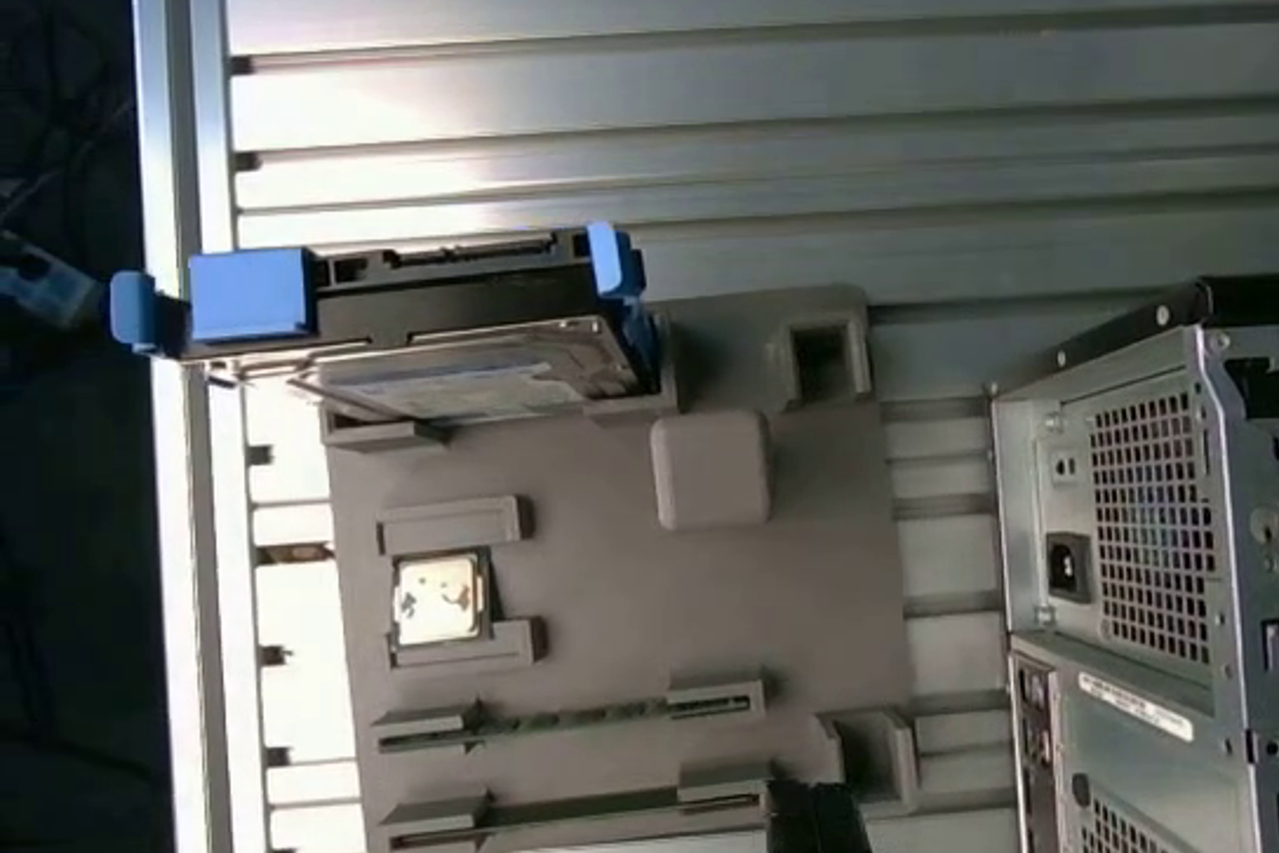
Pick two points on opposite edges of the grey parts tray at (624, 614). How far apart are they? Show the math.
Actual span ≈ 21.7 cm
Edges: (344, 604), (896, 545)
Apparent span = sqrt((896 - 344)^2 + (604 - 545)^2) = 555 px
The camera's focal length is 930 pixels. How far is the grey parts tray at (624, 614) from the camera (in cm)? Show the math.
Depth = focal length * actual span / apparent span = 930 * 21.7 / 555 = 36.4 cm
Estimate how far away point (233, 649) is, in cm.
36.5
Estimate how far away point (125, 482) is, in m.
1.15
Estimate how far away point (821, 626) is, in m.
0.37
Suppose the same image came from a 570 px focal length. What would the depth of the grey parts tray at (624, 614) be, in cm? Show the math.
Depth = focal length * actual span / apparent span = 570 * 21.7 / 555 = 22.3 cm
